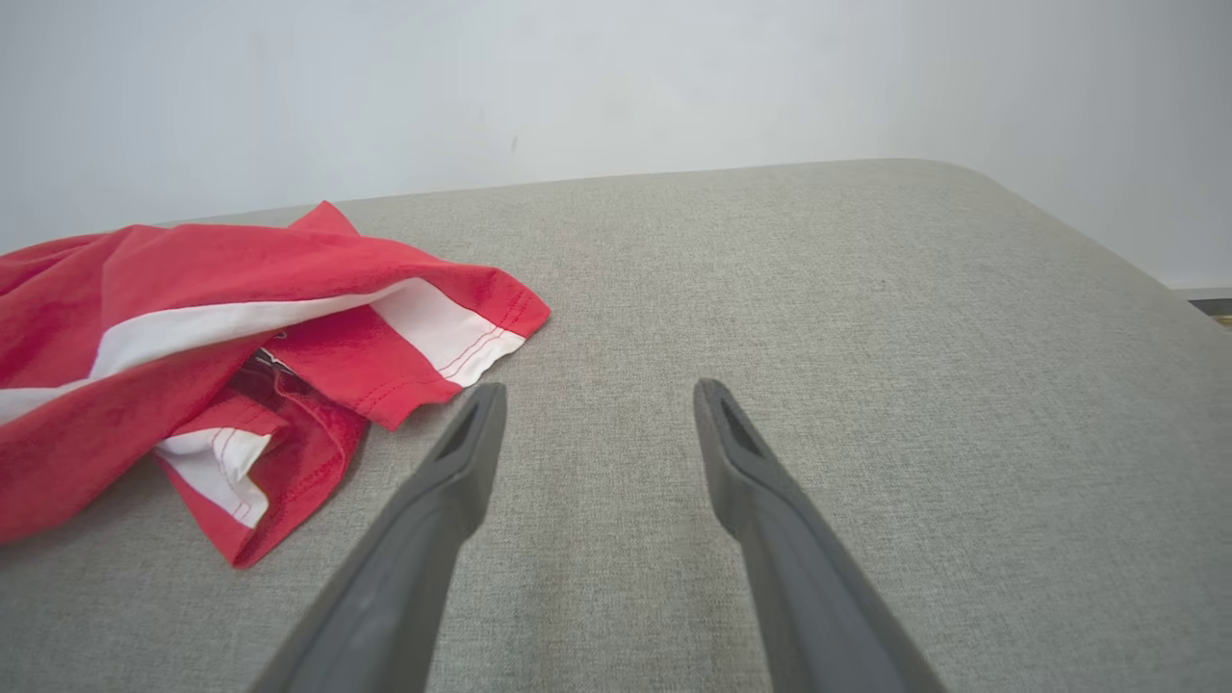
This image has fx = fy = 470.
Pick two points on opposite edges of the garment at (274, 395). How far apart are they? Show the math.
True size ≈ 13.4 cm
Endpoints: (274, 228), (274, 545)
Size in the image = 545 - 228 = 317 px
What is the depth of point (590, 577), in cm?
16.4
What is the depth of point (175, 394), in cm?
17.7
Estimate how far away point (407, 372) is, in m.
0.21
